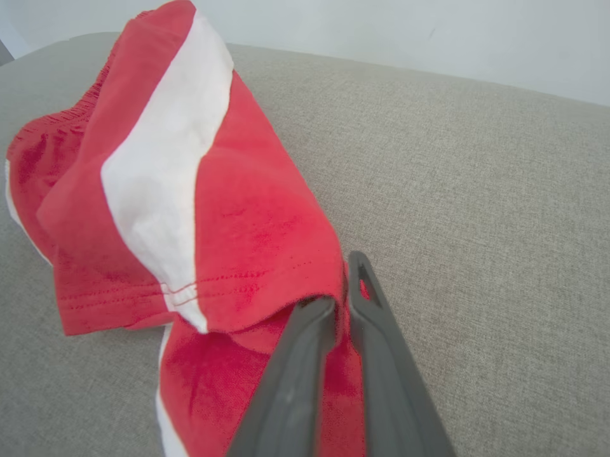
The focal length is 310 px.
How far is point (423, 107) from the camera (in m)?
0.27
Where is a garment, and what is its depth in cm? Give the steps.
Position in the image: (143, 154)
Endpoints: (84, 332), (314, 197)
Apparent size = sqrt((314 - 84)^2 + (332 - 197)^2) = 267 px
Real size: about 11.9 cm
Distance = focal length * real size / apparent size = 310 * 11.9 / 267 = 13.8 cm
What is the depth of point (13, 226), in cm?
20.2
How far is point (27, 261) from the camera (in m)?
0.18
